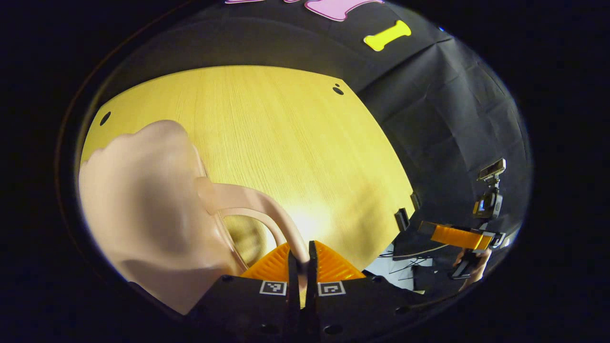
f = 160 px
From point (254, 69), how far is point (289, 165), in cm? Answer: Around 39.4cm.
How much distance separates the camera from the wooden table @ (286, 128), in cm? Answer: Roughly 34.0cm.
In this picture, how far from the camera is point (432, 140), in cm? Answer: I'd estimate 66.4cm.
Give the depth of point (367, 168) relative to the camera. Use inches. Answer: About 17.0in.
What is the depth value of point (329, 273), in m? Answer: I'd estimate 0.082m.
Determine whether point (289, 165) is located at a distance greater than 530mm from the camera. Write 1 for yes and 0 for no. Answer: 0
